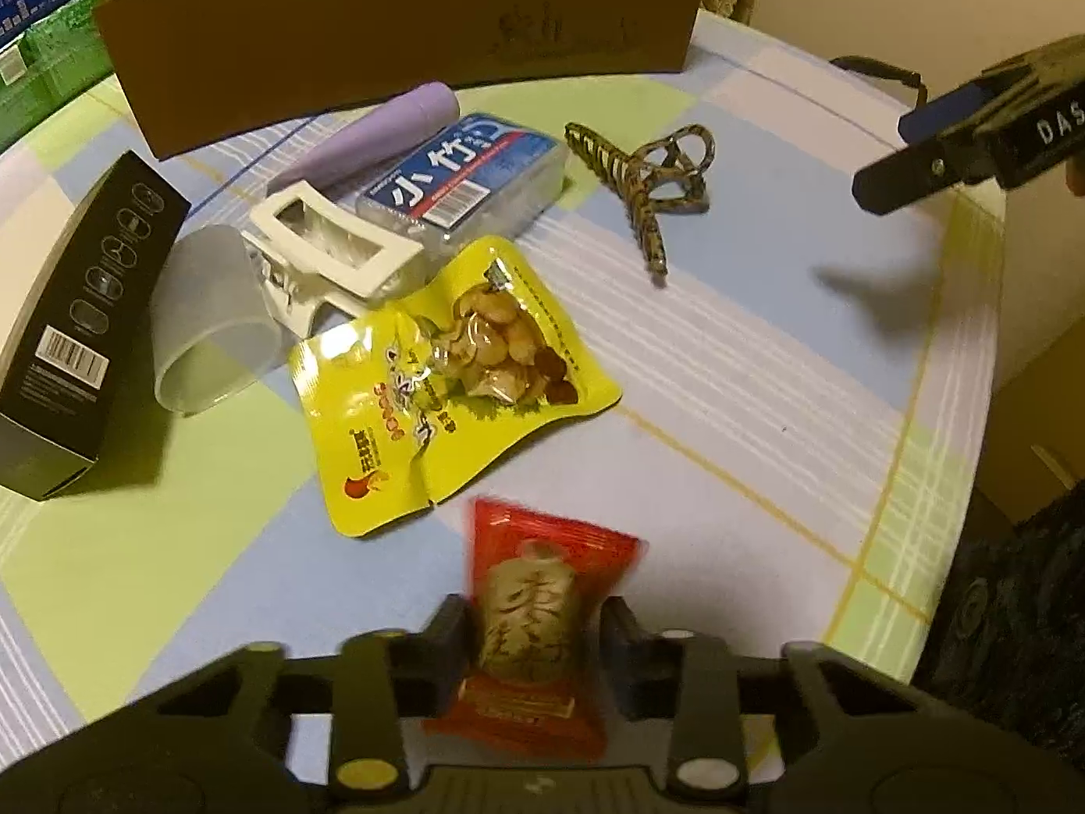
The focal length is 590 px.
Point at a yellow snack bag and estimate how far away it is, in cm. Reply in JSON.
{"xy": [421, 391], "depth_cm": 18.2}
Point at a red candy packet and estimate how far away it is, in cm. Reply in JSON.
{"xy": [542, 570], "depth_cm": 13.4}
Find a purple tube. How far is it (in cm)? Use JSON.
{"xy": [413, 116], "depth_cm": 23.9}
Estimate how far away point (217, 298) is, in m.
0.187
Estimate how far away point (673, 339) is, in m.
0.214
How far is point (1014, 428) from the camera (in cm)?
92.9
